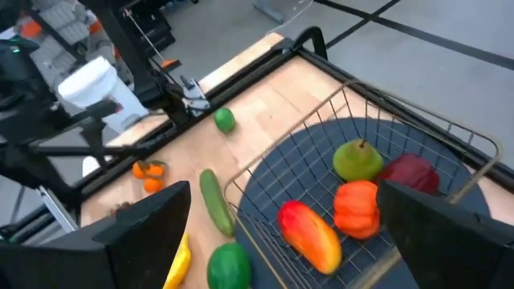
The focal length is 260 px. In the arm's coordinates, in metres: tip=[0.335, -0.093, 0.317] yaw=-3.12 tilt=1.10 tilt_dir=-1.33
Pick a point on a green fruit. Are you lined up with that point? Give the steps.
Green fruit: pixel (358, 159)
Going straight down, the gripper lands: below the image
Offset right in the image ≈ 0.044 m
Offset up in the image ≈ 0.178 m
Image right, in the arm's axes = (cos(yaw), sin(yaw)) = (cos(-3.12), sin(-3.12)) = (-1.000, -0.022)
Image up, in the arm's axes = (-sin(yaw), cos(yaw)) = (0.022, -1.000)
Move = offset right · image right + offset up · image up = 0.044 · (-1.000, -0.022) + 0.178 · (0.022, -1.000) = (-0.040, -0.179) m
Target = tip + move = (0.335, -0.093) + (-0.040, -0.179) = (0.295, -0.272) m
Distance to move = √((-0.040)² + (-0.179)²) = 0.183 m
Lined up (within 0.02 m)? 0.183 ≥ 0.02, so no
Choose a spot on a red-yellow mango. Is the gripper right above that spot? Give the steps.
Red-yellow mango: pixel (309, 235)
Going straight down, the gripper lands: below the image
Offset right in the image ≈ -0.046 m
Offset up in the image ≈ 0.081 m
Image right, in the arm's axes = (cos(yaw), sin(yaw)) = (cos(-3.12), sin(-3.12)) = (-1.000, -0.022)
Image up, in the arm's axes = (-sin(yaw), cos(yaw)) = (0.022, -1.000)
Move = offset right · image right + offset up · image up = -0.046 · (-1.000, -0.022) + 0.081 · (0.022, -1.000) = (0.048, -0.080) m
Target = tip + move = (0.335, -0.093) + (0.048, -0.080) = (0.383, -0.173) m
Distance to move = √(0.048² + (-0.080)²) = 0.093 m
Lined up (within 0.02 m)? 0.093 ≥ 0.02, so no
